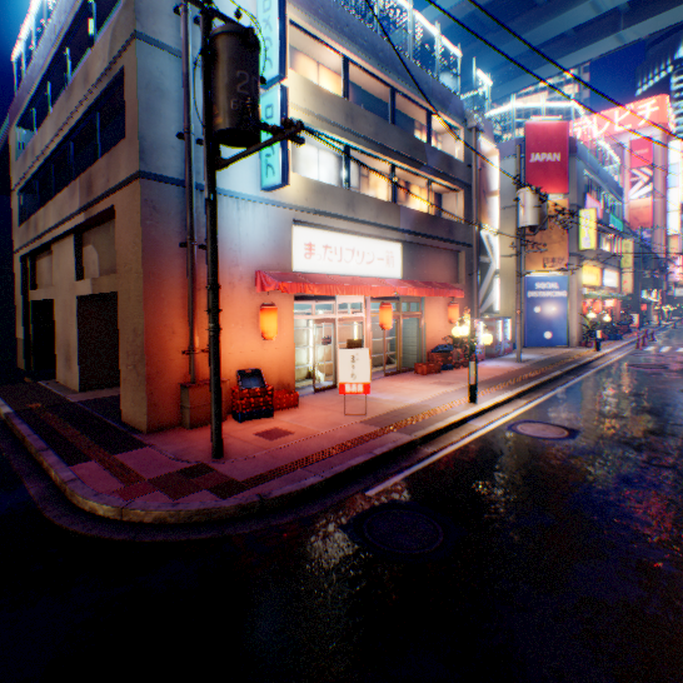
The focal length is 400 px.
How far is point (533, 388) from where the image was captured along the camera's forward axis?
554 inches

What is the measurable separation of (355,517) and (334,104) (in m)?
12.4

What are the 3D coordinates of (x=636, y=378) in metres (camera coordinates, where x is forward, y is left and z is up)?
(16.26, -11.39, -1.37)

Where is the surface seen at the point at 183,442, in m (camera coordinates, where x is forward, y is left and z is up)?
(8.30, 3.30, -2.07)

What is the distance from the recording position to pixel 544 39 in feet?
99.5

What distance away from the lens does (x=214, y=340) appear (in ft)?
23.8

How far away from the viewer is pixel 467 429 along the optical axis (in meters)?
9.77

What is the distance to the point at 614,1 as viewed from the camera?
26738mm

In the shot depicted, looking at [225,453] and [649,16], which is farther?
[649,16]

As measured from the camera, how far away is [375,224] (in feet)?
48.0

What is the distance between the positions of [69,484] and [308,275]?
25.5 ft

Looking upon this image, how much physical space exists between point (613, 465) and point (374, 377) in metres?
8.93

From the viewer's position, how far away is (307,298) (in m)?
12.5

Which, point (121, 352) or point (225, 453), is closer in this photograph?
point (225, 453)

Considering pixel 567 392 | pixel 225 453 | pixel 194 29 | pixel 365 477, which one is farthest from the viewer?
pixel 567 392

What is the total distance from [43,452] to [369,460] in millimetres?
6367

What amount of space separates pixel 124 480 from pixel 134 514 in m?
1.05

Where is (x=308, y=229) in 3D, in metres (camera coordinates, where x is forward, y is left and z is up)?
(12.45, 1.06, 3.57)

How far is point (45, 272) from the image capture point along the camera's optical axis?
17049 mm

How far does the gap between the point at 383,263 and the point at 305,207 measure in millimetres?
4515

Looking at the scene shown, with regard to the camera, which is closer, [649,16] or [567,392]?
[567,392]

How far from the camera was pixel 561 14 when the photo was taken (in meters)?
27.8

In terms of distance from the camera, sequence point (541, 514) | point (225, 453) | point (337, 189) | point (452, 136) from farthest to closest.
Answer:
point (452, 136), point (337, 189), point (225, 453), point (541, 514)
